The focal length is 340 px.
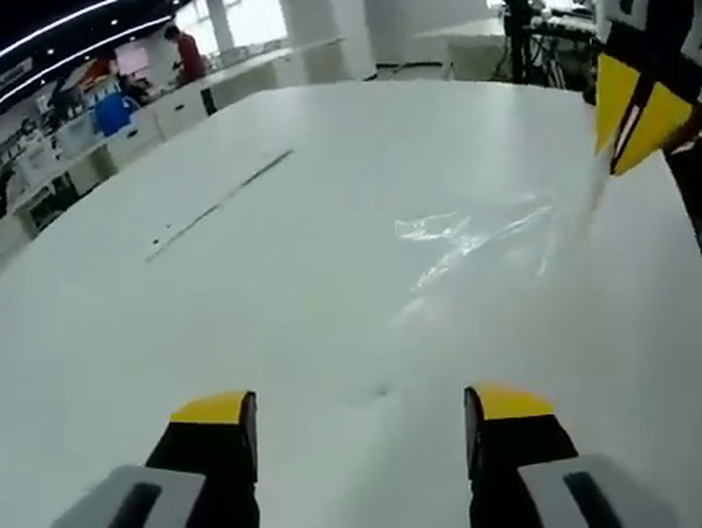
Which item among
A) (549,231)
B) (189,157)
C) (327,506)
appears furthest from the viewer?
(189,157)

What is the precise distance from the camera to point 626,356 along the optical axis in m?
0.168

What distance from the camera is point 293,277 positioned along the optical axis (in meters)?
0.304

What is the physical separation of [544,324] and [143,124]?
244.4 centimetres

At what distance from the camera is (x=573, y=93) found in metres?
0.565

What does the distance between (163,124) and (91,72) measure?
163.86 inches

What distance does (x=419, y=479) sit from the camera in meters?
0.156

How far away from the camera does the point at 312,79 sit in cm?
335.8

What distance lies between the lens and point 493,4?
2937mm

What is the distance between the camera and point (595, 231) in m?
0.259

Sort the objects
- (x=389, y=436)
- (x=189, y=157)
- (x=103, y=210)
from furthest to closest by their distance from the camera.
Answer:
1. (x=189, y=157)
2. (x=103, y=210)
3. (x=389, y=436)

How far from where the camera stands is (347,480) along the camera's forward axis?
0.538 ft

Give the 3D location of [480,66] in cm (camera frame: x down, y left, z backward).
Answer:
(-143.5, -95.7, -204.5)

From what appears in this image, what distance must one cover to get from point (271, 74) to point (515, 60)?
8.882 ft

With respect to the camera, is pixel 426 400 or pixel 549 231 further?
pixel 549 231

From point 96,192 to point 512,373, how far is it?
3.243 ft

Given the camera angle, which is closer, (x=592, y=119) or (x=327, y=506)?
(x=327, y=506)

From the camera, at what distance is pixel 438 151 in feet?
1.442

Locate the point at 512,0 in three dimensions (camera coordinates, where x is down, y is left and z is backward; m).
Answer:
(-0.668, -0.419, -0.597)

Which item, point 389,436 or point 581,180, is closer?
point 389,436

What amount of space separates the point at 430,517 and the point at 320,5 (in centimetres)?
459.1

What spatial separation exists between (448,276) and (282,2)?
4.963 meters

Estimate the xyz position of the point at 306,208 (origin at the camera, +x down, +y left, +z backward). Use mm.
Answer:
(-64, 52, -390)
